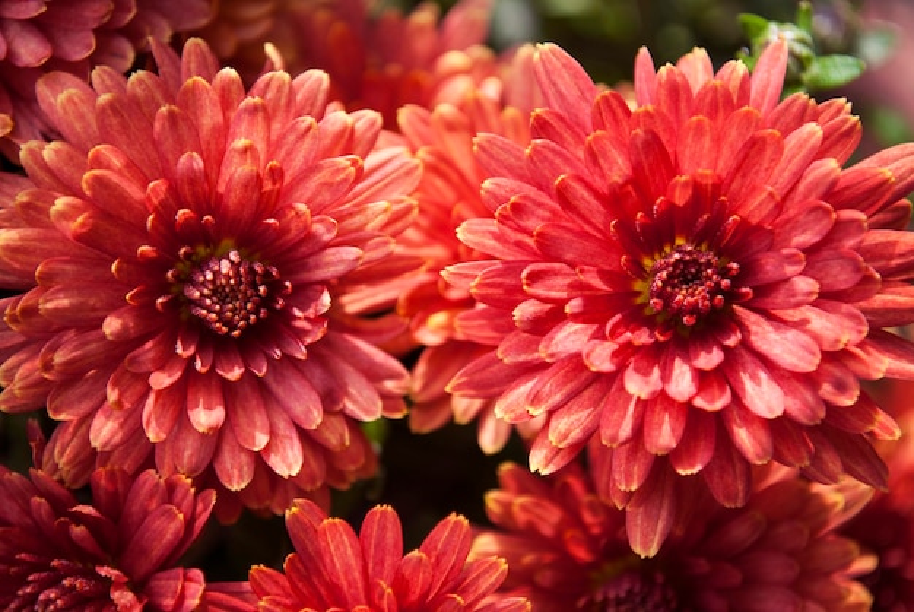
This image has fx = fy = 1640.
The range from the camera to the chrysanthemum bloom at (x=444, y=249) is 0.22 m.
From the pink petal at (x=651, y=513) to the chrysanthemum bloom at (x=444, y=249) it is 0.05 m.
